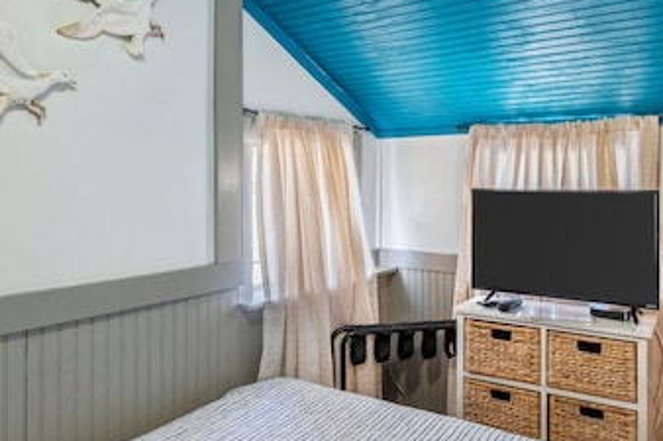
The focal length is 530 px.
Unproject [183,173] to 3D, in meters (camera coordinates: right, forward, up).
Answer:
(-0.53, 2.07, 0.18)

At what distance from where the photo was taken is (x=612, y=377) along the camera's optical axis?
6.24 ft

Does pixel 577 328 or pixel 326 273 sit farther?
pixel 326 273

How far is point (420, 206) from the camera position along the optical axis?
9.71 feet

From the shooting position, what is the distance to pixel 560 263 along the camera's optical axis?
7.08 feet

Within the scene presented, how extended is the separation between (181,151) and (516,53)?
54.8 inches

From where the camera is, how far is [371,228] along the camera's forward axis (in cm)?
311

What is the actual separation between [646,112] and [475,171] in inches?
32.6

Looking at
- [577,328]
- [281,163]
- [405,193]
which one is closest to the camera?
[577,328]

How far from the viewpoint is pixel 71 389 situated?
5.79 ft

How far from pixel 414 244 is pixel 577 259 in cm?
104

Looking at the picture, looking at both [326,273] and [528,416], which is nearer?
[528,416]

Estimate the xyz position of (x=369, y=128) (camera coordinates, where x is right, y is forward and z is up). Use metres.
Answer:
(0.24, 3.04, 0.53)

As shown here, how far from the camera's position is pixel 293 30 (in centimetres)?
246

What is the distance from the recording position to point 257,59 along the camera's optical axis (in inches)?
94.1

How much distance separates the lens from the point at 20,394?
1.66 metres

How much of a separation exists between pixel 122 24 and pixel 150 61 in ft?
0.49

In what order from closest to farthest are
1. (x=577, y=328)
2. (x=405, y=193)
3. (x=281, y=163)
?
1. (x=577, y=328)
2. (x=281, y=163)
3. (x=405, y=193)

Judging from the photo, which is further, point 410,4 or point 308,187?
point 308,187

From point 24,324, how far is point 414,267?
74.6 inches

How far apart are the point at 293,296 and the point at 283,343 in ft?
0.66

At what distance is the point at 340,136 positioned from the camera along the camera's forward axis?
2.72 meters

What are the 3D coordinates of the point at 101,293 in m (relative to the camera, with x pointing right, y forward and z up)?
(-0.70, 1.80, -0.22)
